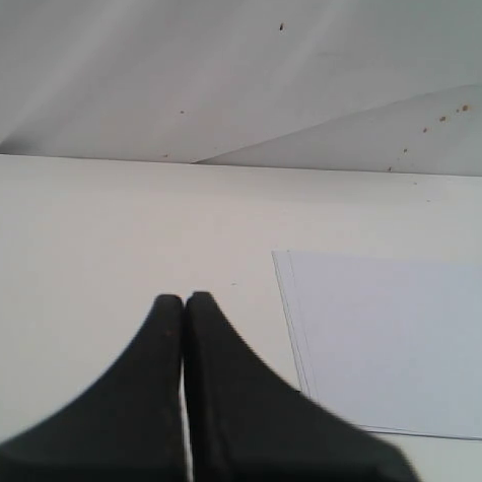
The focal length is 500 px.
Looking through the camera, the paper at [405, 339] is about 40cm away.
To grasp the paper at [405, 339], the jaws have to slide right.
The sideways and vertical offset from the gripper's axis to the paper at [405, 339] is 18cm to the right and 16cm down.
